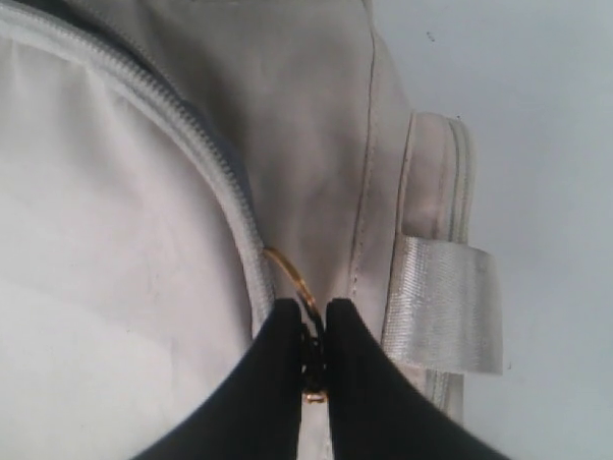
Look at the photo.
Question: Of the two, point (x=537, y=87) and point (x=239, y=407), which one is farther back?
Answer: point (x=537, y=87)

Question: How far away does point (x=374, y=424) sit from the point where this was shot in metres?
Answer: 0.070

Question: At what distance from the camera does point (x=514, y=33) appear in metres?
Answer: 0.305

